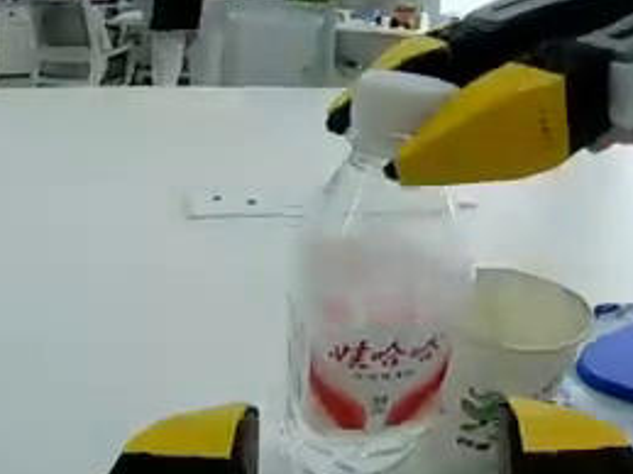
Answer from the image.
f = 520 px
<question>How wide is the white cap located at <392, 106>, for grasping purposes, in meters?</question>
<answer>Approximately 0.025m.</answer>
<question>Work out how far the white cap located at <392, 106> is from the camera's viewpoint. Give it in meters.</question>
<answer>0.134m.</answer>
